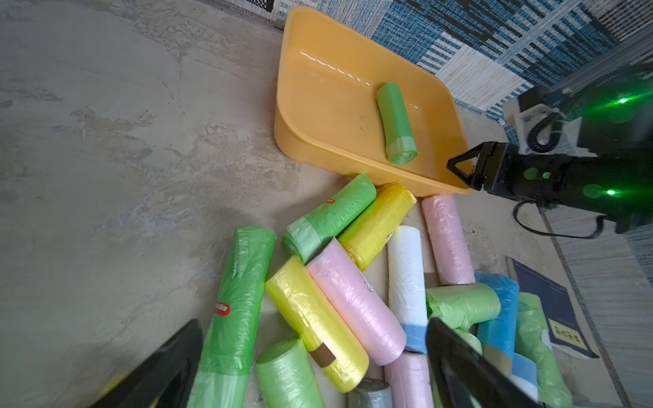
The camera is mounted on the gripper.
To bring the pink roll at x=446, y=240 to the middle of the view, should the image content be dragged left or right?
left
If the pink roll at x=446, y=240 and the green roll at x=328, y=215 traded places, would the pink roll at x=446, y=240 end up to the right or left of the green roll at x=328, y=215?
left
